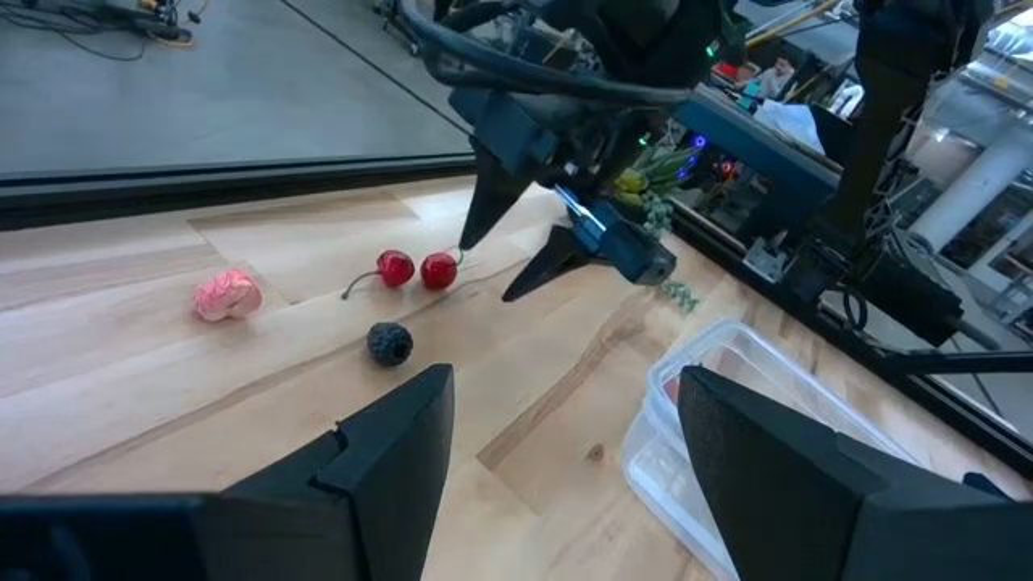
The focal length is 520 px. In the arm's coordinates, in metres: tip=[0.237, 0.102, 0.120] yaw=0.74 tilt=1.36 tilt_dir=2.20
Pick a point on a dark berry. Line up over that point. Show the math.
Dark berry: at (388, 342)
Where the gripper would land: below the picture
Offset right in the picture ≈ -0.032 m
Offset up in the picture ≈ 0.139 m
Picture right, in the arm's axes = (cos(yaw), sin(yaw)) = (cos(0.74), sin(0.74)) = (0.738, 0.674)
Picture up, in the arm's axes = (-sin(yaw), cos(yaw)) = (-0.674, 0.738)
Move = offset right · picture right + offset up · picture up = -0.032 · (0.738, 0.674) + 0.139 · (-0.674, 0.738) = (-0.117, 0.081) m
Goal = tip + move = (0.237, 0.102) + (-0.117, 0.081) = (0.120, 0.183) m
Length of the move = √((-0.117)² + 0.081²) = 0.142 m
Lined up before moving (within 0.02 m)? 0.142 ≥ 0.02, so no
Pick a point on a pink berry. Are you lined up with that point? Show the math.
Pink berry: at (226, 294)
Where the gripper would land: below the picture
Offset right in the picture ≈ -0.113 m
Offset up in the picture ≈ 0.131 m
Picture right, in the arm's axes = (cos(yaw), sin(yaw)) = (cos(0.74), sin(0.74)) = (0.738, 0.674)
Picture up, in the arm's axes = (-sin(yaw), cos(yaw)) = (-0.674, 0.738)
Move = offset right · picture right + offset up · picture up = -0.113 · (0.738, 0.674) + 0.131 · (-0.674, 0.738) = (-0.172, 0.021) m
Goal = tip + move = (0.237, 0.102) + (-0.172, 0.021) = (0.065, 0.123) m
Length of the move = √((-0.172)² + 0.021²) = 0.173 m
Lined up (within 0.02 m)? 0.173 ≥ 0.02, so no
